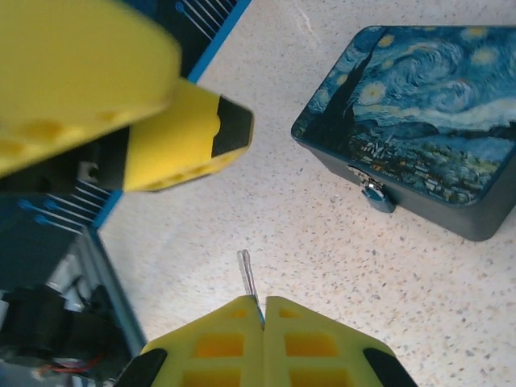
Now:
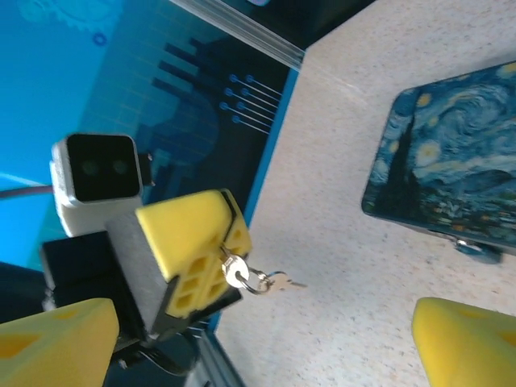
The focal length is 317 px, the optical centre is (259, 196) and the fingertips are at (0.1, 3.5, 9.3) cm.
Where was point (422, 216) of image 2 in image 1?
[348, 151]
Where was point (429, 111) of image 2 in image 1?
[387, 53]
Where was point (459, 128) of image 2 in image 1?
[408, 77]
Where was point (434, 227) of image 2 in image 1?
[354, 163]
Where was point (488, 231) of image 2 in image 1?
[401, 176]
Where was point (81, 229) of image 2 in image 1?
out of view
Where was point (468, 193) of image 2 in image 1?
[395, 139]
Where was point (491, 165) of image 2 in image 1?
[424, 118]
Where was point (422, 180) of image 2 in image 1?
[359, 117]
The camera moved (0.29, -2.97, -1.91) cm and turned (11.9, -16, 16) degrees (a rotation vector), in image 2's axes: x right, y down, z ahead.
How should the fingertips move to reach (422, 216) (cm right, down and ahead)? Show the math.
Same point in image 1: (348, 151)
Lens distortion: small
With the camera's turn undone = (348, 151) rotated by (-11.9, 16, -16) degrees = (442, 177)
Parallax in y = 177 - 216 = -39 px
Pixels from centre = 177 - 196 = -19 px
Depth = (focal length · move down - pixels from centre · move ahead) / parallax = (317 · (-2.97) - (-19) · (-1.91)) / (-39) = (-941.49 - 36.29) / (-39) = -977.78 / (-39) = 25.1 cm
Right of the camera ≈ 13.1 cm
Down from the camera ≈ 1.6 cm
From the fingertips = (right, down, depth) - fingertips = (13.1, 1.6, 25.1) - (0.1, 3.5, 9.3) = (13.0, -1.9, 15.8) cm
Between the fingers? no
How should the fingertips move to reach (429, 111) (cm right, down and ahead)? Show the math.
Same point in image 1: (387, 53)
Lens distortion: small
With the camera's turn undone = (387, 53) rotated by (-11.9, 16, -16) degrees = (447, 69)
Parallax in y = 69 - 111 = -42 px
Pixels from centre = 69 - 196 = -127 px
Depth = (focal length · move down - pixels from centre · move ahead) / parallax = (317 · (-2.97) - (-127) · (-1.91)) / (-42) = (-941.49 - 242.57) / (-42) = -1184.06 / (-42) = 28.2 cm
Right of the camera ≈ 15.4 cm
Down from the camera ≈ -7.6 cm
From the fingertips = (right, down, depth) - fingertips = (15.4, -7.6, 28.2) - (0.1, 3.5, 9.3) = (15.3, -11.1, 18.9) cm
Between the fingers? no
